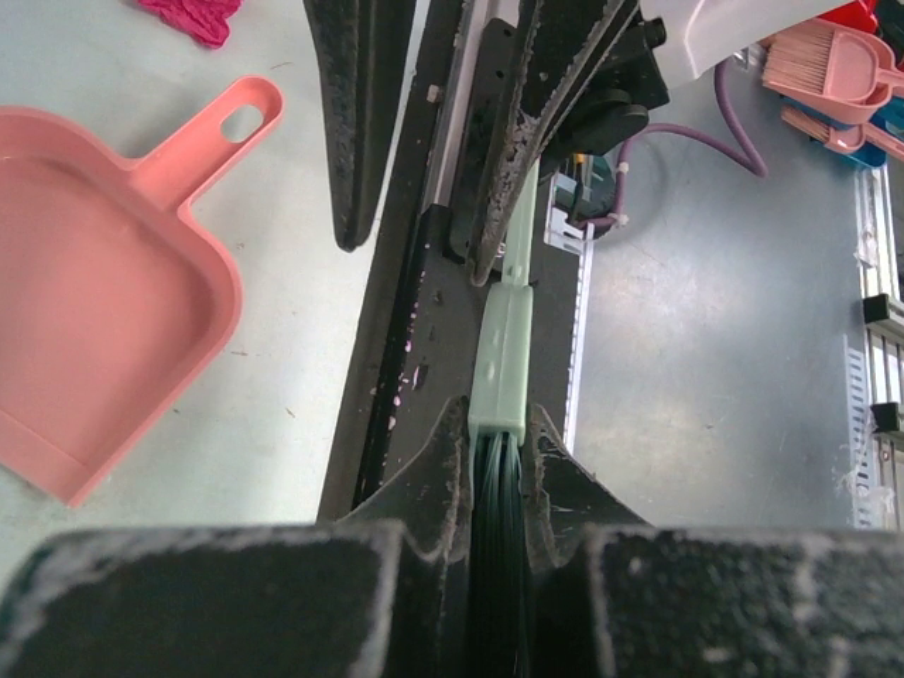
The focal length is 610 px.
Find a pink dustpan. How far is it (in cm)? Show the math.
Location: (51, 297)
Edge pixels: (96, 137), (96, 485)
Size in pixels = 485 − 137 = 348 px
Physical size ≈ 15.1 cm
Depth = focal length × physical size ÷ size in pixels = 610 × 15.1 ÷ 348 = 26.5 cm
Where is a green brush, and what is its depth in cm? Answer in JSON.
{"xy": [503, 346], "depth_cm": 11.9}
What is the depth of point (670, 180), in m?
0.53
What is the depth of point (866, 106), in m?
0.62
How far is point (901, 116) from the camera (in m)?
0.69
